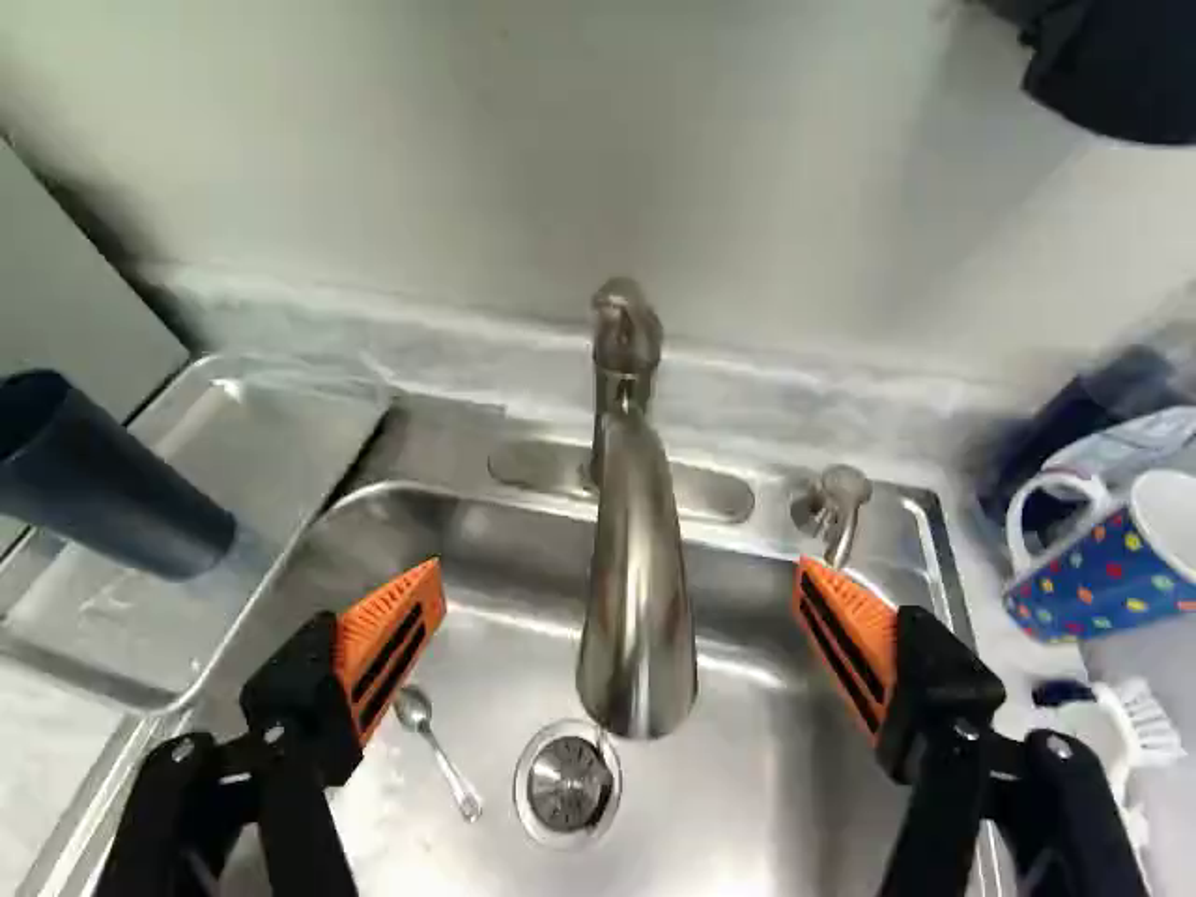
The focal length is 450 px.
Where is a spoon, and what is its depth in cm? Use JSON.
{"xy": [413, 705], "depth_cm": 50.0}
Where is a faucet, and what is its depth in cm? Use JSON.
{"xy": [638, 658], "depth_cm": 16.8}
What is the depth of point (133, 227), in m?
0.434
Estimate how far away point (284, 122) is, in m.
0.328
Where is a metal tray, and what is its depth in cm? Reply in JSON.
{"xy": [264, 430], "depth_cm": 46.2}
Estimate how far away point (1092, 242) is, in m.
0.290
